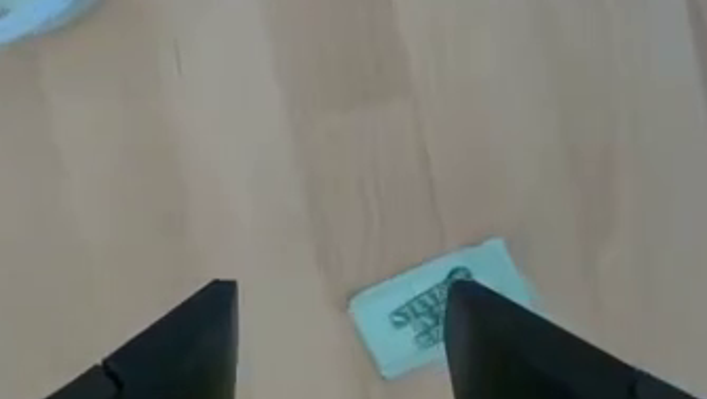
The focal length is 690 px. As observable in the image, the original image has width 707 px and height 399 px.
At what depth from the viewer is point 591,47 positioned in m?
0.254

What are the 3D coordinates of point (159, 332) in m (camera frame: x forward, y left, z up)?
(0.082, 0.024, -0.016)

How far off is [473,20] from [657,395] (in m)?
0.202

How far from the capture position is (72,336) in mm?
270

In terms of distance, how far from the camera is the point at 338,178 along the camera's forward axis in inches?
10.26

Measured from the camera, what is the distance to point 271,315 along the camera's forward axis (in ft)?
0.869

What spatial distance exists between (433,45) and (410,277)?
0.086m

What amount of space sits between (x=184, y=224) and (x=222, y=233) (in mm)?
16

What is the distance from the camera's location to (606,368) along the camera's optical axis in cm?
7.9

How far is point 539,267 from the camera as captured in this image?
0.259 metres

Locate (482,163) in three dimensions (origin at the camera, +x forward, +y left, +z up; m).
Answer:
(0.258, -0.046, 0.013)

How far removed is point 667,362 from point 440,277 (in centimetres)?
8.4

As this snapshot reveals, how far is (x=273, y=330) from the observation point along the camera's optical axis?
265 mm

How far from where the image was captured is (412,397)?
264 millimetres

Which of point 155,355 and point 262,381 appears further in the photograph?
point 262,381

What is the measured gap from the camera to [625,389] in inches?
2.91

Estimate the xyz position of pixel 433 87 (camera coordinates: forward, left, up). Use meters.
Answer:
(0.257, -0.028, 0.041)

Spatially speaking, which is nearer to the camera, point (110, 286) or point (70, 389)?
point (70, 389)

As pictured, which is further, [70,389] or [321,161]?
[321,161]

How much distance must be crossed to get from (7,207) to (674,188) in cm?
25.5

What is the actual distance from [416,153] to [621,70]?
0.249 ft
